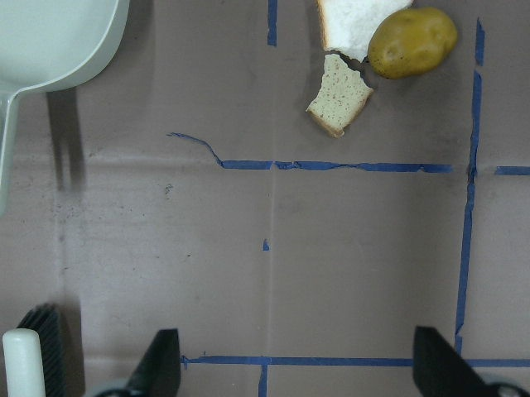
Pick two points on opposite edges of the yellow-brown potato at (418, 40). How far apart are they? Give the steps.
Real size ≈ 8.9 cm
Edges: (369, 50), (457, 33)
Size in the image = √((457 − 369)² + (50 − 33)²) = 90 px
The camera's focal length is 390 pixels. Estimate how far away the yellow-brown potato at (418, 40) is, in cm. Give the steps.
Distance from the camera = focal length × real size / size in the image = 390 × 8.9 / 90 = 38.6 cm
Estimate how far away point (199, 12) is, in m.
0.429
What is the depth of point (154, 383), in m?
0.115
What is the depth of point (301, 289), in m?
0.463
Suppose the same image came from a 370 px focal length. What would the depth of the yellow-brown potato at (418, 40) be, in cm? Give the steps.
Distance from the camera = focal length × real size / size in the image = 370 × 8.9 / 90 = 36.6 cm
